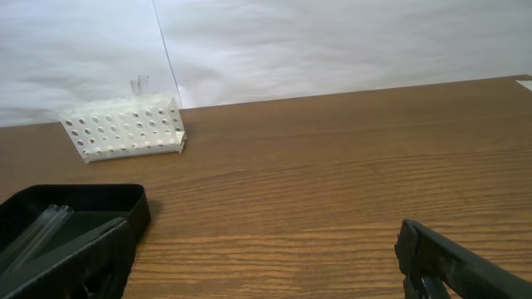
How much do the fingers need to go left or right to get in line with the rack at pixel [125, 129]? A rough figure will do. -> Left 24 cm.
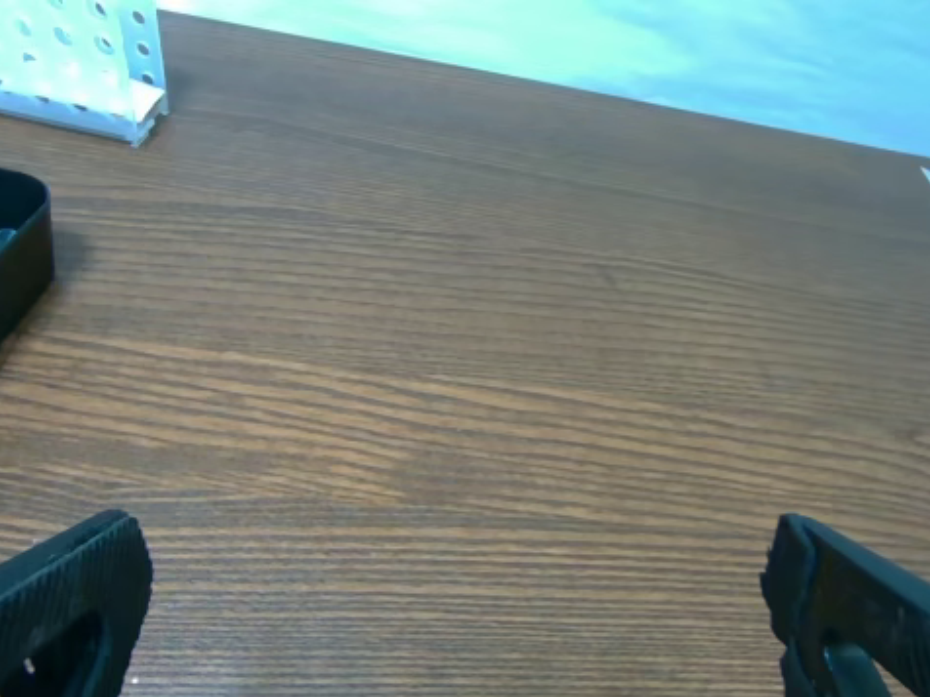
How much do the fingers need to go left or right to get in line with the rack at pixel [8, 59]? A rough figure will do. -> Left 28 cm.
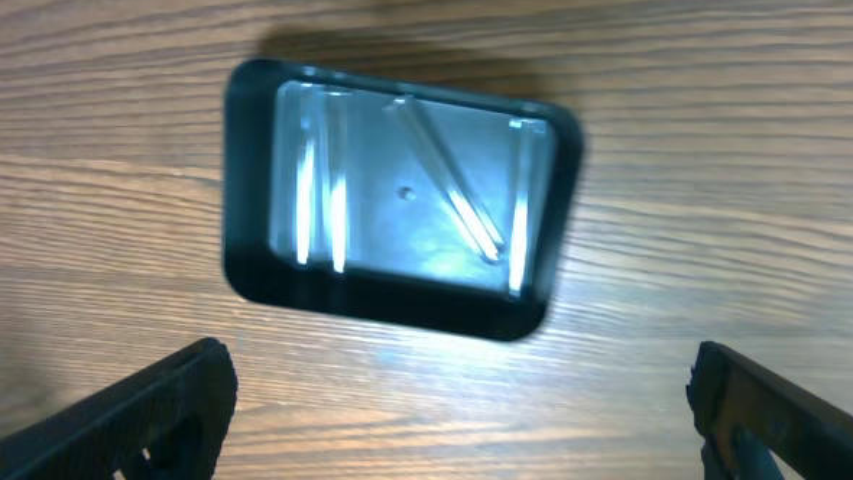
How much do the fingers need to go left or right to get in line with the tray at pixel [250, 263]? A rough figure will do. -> Left 13 cm.
